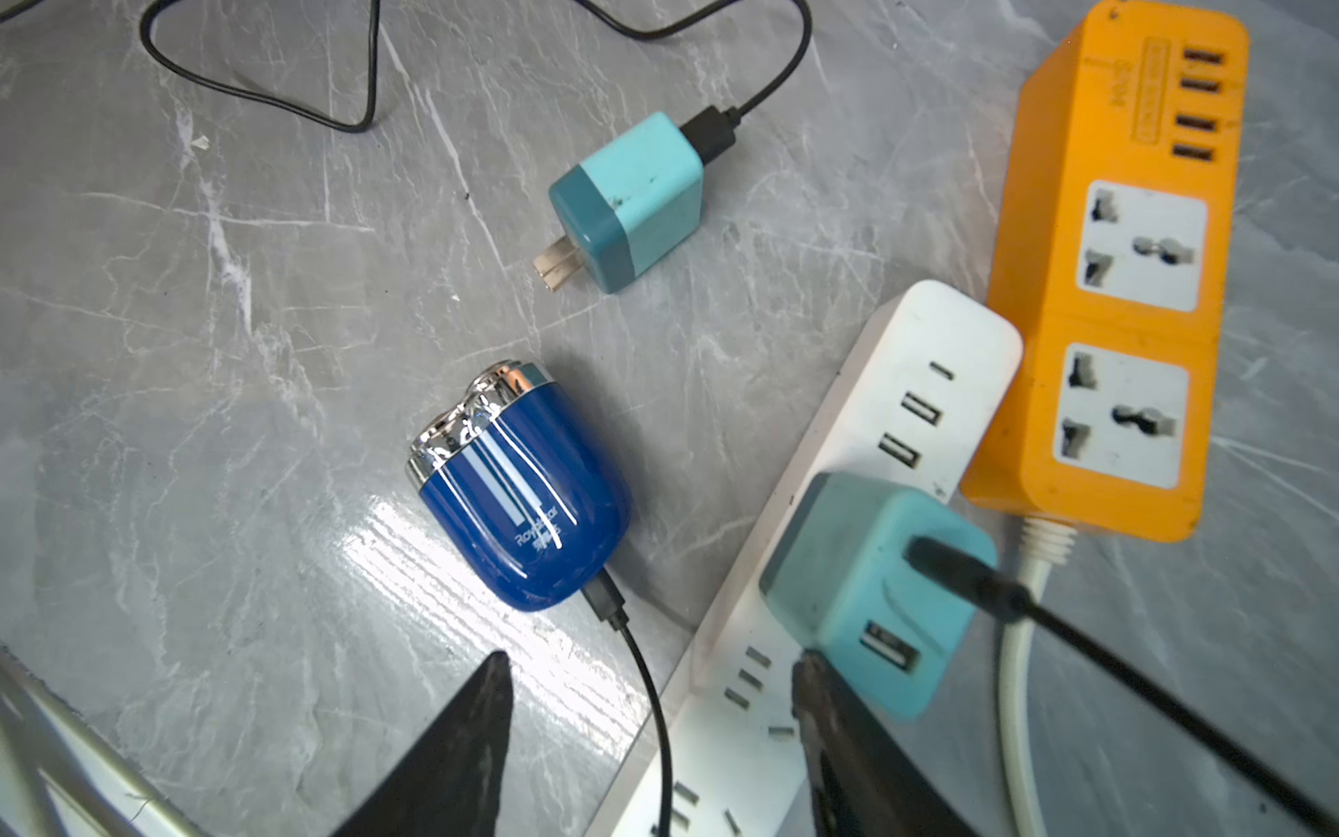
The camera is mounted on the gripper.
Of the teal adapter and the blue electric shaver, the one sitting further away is the blue electric shaver.
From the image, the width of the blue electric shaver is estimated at 5.2 cm.
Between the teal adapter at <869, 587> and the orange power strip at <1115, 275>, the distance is 12.6 cm.
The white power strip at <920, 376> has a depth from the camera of 14.6 cm.
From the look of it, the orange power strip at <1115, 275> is 14.1 cm from the camera.
